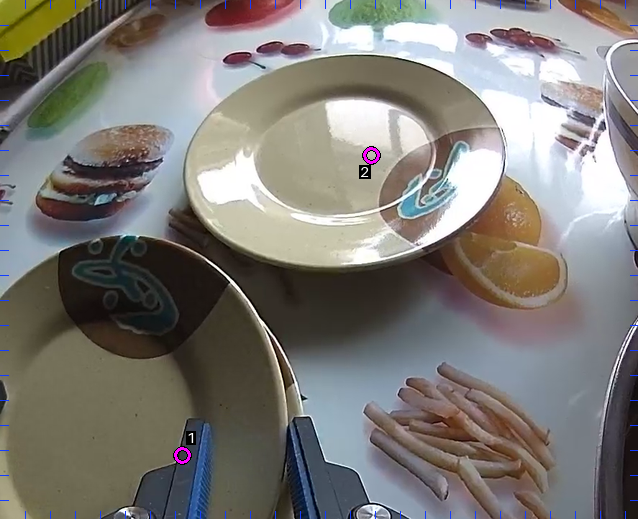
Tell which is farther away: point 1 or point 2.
point 2
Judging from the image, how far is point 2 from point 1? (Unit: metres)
0.154
